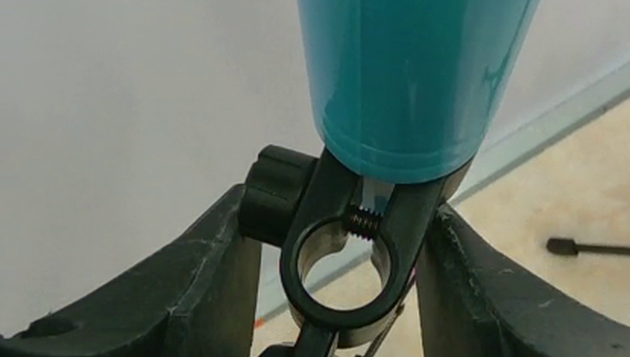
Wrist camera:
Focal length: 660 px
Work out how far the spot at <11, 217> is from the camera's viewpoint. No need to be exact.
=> 14 in
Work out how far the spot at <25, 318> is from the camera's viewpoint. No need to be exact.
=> 16 in
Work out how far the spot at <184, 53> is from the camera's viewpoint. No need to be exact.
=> 13 in
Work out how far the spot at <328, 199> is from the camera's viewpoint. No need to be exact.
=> 5 in
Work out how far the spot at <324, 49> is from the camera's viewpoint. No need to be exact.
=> 4 in
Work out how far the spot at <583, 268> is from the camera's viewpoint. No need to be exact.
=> 19 in
